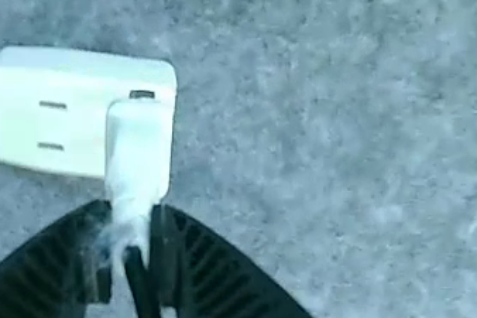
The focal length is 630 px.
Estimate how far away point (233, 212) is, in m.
0.198
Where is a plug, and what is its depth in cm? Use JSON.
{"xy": [40, 101], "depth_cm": 16.4}
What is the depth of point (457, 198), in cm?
19.4
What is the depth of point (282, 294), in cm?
10.3
